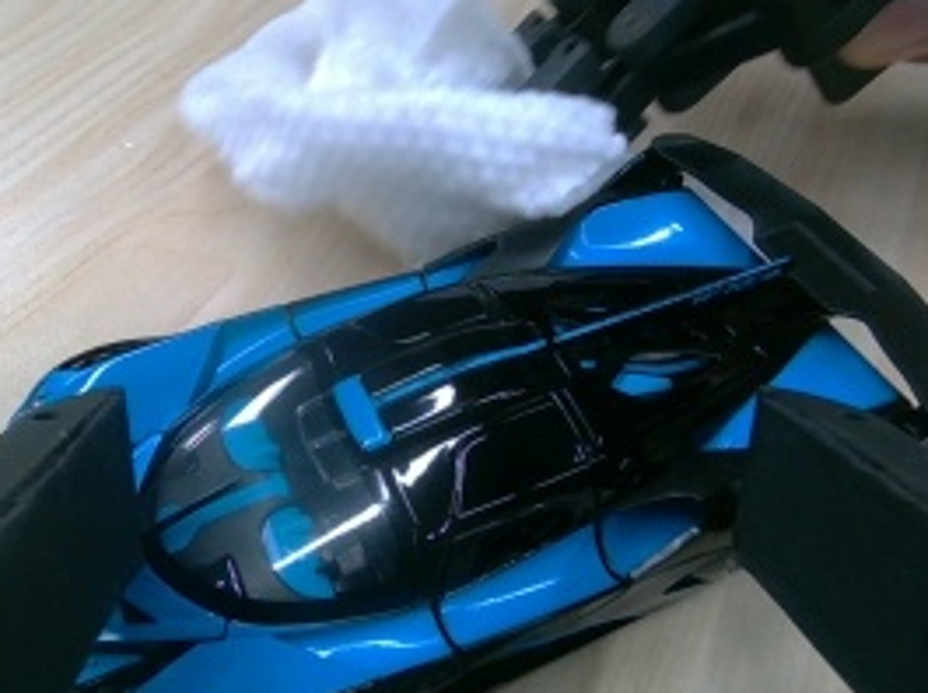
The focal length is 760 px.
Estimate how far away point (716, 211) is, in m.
0.131
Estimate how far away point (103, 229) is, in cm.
16.7
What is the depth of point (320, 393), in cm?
10.5
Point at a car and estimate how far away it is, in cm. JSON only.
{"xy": [439, 442], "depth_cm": 9.8}
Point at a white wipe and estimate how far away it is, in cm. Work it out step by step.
Location: (365, 120)
Edges: (319, 209), (502, 25)
Span in pixels = √((502 - 319)² + (209 - 25)²) = 260 px
Physical span ≈ 4.9 cm
Depth = focal length · physical span / span in pixels = 760 · 4.9 / 260 = 14.3 cm
